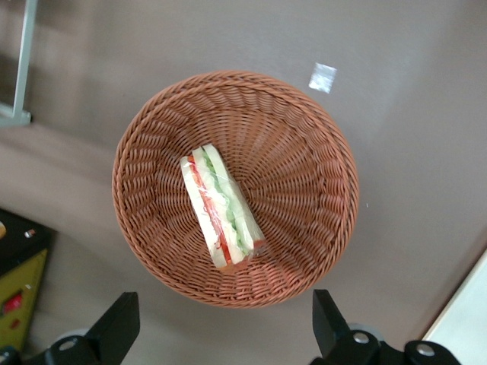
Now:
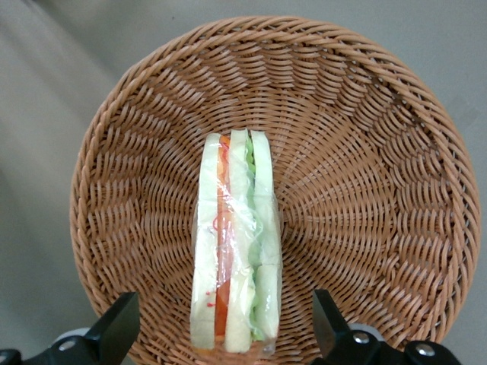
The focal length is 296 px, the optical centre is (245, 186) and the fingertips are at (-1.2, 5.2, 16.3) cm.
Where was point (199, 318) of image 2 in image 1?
[215, 255]
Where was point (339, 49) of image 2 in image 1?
[266, 90]
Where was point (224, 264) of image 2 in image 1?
[216, 226]
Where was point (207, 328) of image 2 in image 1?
[221, 258]
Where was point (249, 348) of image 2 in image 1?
[243, 258]
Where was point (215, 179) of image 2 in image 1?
[195, 184]
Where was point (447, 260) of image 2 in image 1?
[342, 209]
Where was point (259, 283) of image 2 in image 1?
[237, 227]
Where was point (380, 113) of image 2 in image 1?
[297, 119]
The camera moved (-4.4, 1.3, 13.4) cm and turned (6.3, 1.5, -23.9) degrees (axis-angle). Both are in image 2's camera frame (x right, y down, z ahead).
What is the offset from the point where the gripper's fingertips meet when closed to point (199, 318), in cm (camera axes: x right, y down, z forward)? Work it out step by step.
Match in image 1: (215, 255)
Lens distortion: small
Without the rotation = (215, 255) rotated by (-6.3, -1.5, 23.9) degrees = (173, 269)
Parallax in y = 269 - 318 = -49 px
Pixels from centre = 269 - 186 = 83 px
Depth = (focal length · move down - pixels from centre · move ahead) / parallax = (296 · 1.3 - 83 · 13.4) / (-49) = (384.8 - 1112.2) / (-49) = -727.4 / (-49) = 14.8 cm
Right of the camera = (x - centre x) · depth / focal length = (199 - 245) · 14.8 / 296 = -2.3 cm
Down from the camera = (y - centre y) · depth / focal length = (318 - 186) · 14.8 / 296 = 6.6 cm
From the fingertips = (right, down, depth) - fingertips = (-2.3, 6.6, 14.8) - (-1.2, 5.2, 16.3) = (-1.1, 1.4, -1.5) cm
Is that point where the fingertips would close? maybe
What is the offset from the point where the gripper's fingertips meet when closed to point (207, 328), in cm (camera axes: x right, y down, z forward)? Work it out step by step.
Match in image 1: (221, 258)
Lens distortion: small
Without the rotation = (221, 258) rotated by (-6.3, -1.5, 23.9) degrees = (178, 275)
Parallax in y = 275 - 328 = -53 px
Pixels from centre = 275 - 186 = 89 px
Depth = (focal length · move down - pixels from centre · move ahead) / parallax = (296 · 1.3 - 89 · 13.4) / (-53) = (384.8 - 1192.6) / (-53) = -807.8 / (-53) = 15.2 cm
Right of the camera = (x - centre x) · depth / focal length = (207 - 245) · 15.2 / 296 = -2.0 cm
Down from the camera = (y - centre y) · depth / focal length = (328 - 186) · 15.2 / 296 = 7.3 cm
From the fingertips = (right, down, depth) - fingertips = (-2.0, 7.3, 15.2) - (-1.2, 5.2, 16.3) = (-0.8, 2.1, -1.1) cm
Is that point where the fingertips would close? no
